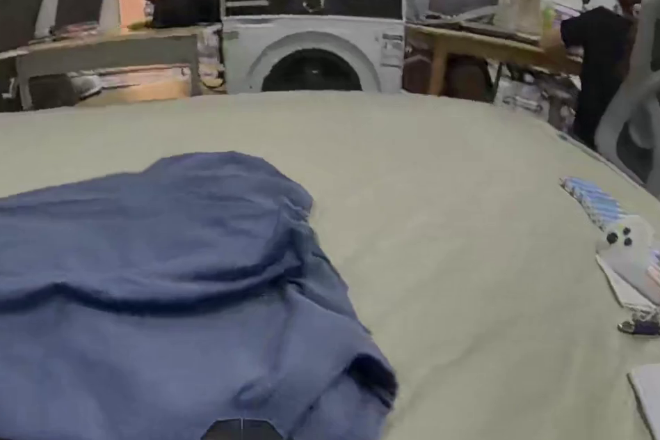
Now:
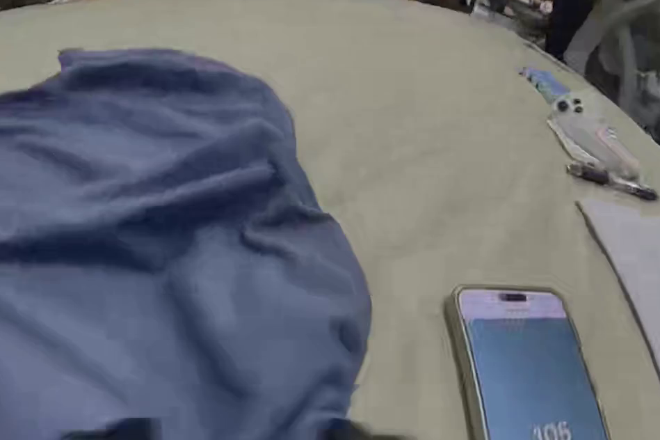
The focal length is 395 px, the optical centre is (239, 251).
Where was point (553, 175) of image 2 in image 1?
[603, 335]
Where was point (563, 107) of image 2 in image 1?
[612, 239]
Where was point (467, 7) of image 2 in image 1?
[493, 86]
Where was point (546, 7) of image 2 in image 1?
[574, 83]
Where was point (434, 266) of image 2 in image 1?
out of view
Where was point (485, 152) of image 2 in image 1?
[537, 326]
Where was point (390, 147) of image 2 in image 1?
[439, 341]
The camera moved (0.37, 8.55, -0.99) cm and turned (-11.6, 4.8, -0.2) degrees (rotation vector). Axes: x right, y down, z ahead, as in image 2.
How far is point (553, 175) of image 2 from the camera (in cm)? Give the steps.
In image 1: (603, 335)
Lens distortion: too large to triangulate
Depth by eye ≈ 25.8 cm
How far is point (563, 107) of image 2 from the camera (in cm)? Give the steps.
In image 1: (612, 239)
Lens distortion: too large to triangulate
Depth by eye ≈ 31.9 cm
